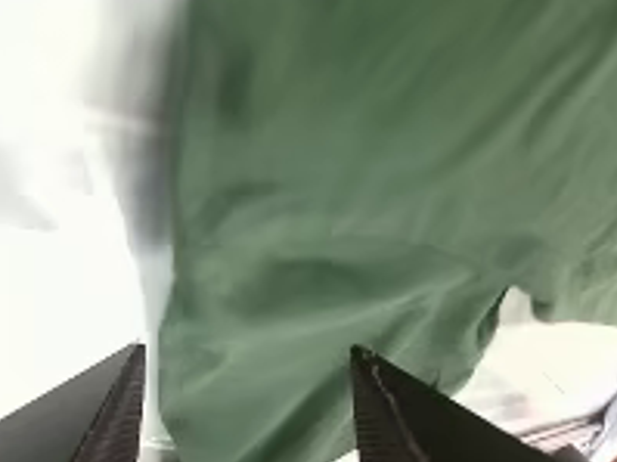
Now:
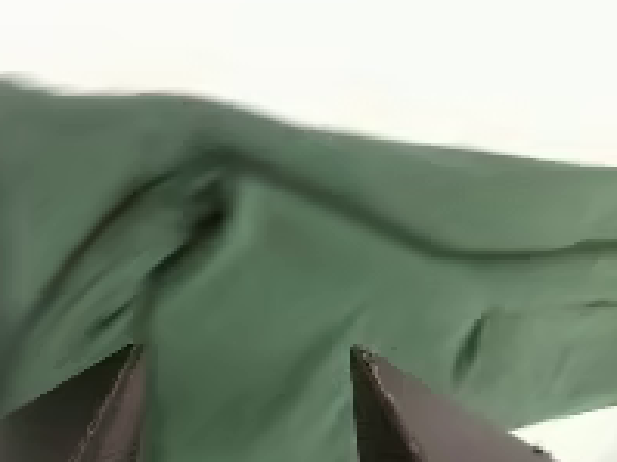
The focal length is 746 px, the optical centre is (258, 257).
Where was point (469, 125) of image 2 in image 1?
out of view
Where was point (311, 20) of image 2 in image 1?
out of view
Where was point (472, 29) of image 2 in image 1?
out of view
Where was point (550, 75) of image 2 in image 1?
out of view
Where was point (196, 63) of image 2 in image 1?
out of view
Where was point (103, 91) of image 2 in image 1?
out of view
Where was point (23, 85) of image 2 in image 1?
out of view
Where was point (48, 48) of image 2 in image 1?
out of view
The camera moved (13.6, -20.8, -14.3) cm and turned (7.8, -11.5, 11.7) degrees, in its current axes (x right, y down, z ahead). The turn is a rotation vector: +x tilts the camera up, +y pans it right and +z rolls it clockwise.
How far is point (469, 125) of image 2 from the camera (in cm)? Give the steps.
Match in image 1: out of view, so can't triangulate
Estimated depth ≈ 31.2 cm
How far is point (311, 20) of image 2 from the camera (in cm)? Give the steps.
Match in image 1: out of view, so can't triangulate
Estimated depth ≈ 24.6 cm
